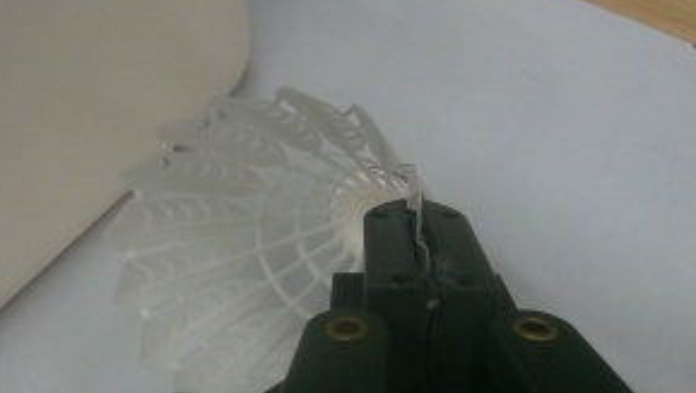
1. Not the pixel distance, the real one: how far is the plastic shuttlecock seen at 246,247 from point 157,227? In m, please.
0.027
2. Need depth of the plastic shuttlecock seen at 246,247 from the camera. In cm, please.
15.4
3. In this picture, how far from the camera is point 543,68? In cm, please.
21.2
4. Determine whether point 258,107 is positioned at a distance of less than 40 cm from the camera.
yep
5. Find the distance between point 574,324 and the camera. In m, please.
0.159
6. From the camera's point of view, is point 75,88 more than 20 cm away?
nope
